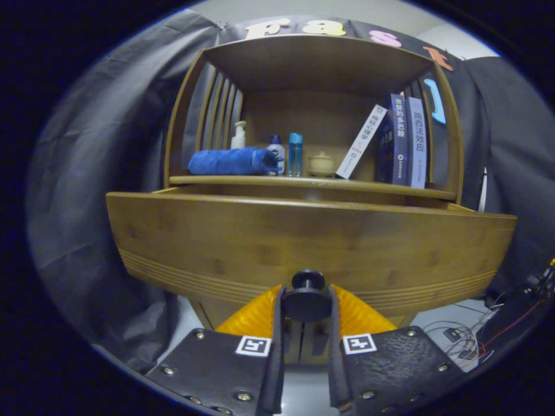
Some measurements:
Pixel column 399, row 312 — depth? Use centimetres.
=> 13.8 cm.
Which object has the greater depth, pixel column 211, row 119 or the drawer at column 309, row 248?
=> Pixel column 211, row 119.
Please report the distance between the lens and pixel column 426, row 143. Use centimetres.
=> 30.7 cm.
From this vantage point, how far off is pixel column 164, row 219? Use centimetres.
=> 16.0 cm.
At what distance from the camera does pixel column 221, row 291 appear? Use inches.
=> 6.3 in.
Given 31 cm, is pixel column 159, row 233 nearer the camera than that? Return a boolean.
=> True
